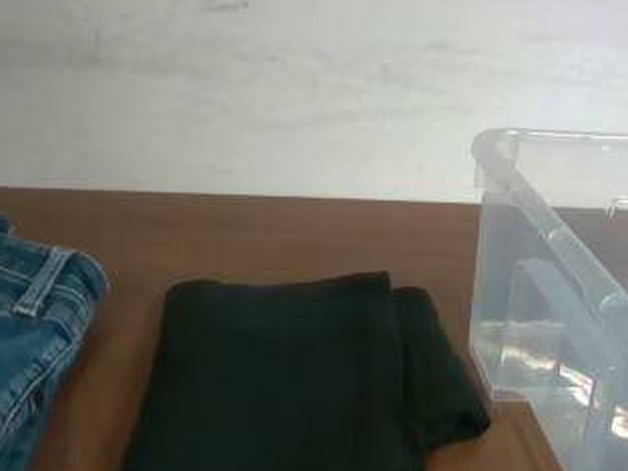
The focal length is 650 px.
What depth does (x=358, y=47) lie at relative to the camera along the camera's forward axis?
0.577 m

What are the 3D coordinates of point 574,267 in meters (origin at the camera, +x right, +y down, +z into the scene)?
(0.101, 0.013, 0.252)

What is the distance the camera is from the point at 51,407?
1.138ft

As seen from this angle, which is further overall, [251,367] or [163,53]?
[163,53]

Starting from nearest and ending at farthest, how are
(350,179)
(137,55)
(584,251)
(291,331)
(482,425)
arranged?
(584,251) → (482,425) → (291,331) → (137,55) → (350,179)

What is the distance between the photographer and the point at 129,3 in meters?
0.552

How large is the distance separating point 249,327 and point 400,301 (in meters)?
0.105

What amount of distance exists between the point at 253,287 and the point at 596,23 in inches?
15.11

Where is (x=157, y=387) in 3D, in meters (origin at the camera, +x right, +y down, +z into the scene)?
(-0.084, 0.082, 0.347)

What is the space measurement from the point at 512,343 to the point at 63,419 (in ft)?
0.842

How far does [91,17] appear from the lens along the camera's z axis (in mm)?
556

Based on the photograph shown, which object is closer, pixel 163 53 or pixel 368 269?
pixel 368 269

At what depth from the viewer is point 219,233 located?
554 millimetres

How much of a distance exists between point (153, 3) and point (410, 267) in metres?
0.305

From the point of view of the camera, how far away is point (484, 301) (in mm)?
398

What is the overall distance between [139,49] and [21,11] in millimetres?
99

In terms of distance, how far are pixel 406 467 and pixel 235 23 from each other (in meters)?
0.401

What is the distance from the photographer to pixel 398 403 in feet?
1.144

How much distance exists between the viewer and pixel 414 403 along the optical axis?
35.0 cm

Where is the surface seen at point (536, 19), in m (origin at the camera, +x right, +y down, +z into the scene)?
(0.192, -0.186, 0.573)

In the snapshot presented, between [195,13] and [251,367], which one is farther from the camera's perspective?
[195,13]

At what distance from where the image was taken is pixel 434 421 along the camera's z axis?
34.2cm

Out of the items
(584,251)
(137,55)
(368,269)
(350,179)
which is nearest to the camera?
(584,251)
